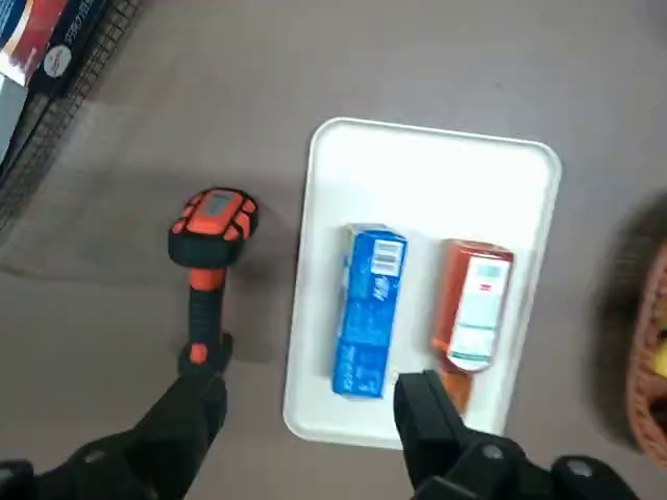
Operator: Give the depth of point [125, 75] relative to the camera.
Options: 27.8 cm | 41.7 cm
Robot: 41.7 cm
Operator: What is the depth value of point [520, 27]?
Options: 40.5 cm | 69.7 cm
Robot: 40.5 cm
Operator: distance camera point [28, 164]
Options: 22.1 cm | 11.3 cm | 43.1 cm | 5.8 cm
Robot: 43.1 cm
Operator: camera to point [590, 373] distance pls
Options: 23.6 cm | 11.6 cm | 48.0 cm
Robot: 48.0 cm
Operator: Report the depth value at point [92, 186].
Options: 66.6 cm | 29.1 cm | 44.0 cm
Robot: 44.0 cm
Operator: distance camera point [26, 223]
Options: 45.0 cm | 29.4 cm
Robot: 45.0 cm
